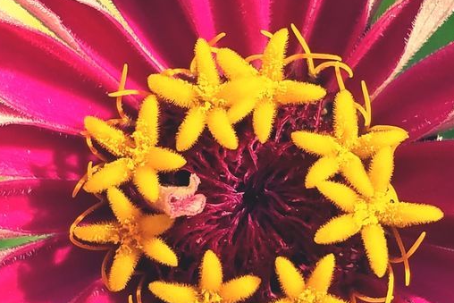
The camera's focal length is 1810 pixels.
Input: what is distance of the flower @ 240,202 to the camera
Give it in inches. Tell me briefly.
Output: Roughly 5.0 inches.
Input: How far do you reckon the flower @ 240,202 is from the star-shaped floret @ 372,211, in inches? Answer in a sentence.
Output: It's about 0.4 inches.
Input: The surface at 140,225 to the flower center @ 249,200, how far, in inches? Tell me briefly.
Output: 0.4 inches
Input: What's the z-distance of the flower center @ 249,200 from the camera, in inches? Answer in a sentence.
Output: I'd say 5.0 inches.
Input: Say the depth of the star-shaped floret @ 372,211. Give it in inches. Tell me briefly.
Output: Estimated at 4.7 inches.
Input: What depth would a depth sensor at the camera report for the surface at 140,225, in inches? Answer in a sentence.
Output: It's 4.8 inches away.
